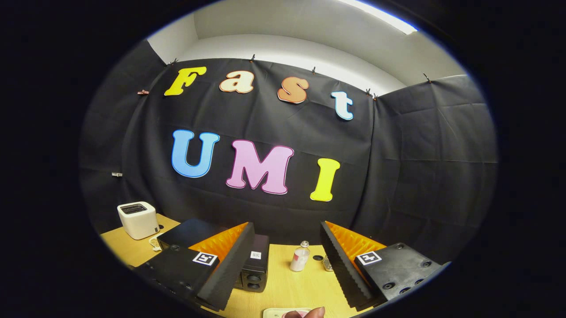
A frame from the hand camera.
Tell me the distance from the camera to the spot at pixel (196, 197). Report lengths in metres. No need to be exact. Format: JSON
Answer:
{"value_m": 0.73}
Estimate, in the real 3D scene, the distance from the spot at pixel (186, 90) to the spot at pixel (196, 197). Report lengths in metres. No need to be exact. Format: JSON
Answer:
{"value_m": 0.84}
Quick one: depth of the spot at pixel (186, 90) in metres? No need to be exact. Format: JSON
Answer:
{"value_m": 0.70}
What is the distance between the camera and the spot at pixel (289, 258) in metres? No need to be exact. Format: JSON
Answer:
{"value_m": 0.56}
